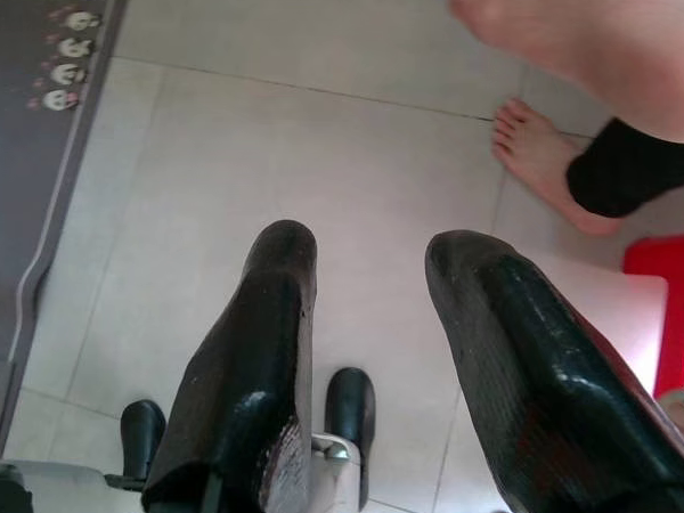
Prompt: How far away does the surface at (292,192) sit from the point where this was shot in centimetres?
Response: 70.9 centimeters

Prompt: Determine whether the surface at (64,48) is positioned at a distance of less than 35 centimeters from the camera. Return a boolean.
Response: False

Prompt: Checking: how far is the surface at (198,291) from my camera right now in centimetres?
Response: 70.6 centimeters

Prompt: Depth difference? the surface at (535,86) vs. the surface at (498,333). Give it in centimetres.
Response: 61.1 centimeters

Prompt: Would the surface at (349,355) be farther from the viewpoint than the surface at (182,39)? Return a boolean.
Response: False

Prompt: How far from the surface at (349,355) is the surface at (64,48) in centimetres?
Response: 74.2 centimeters

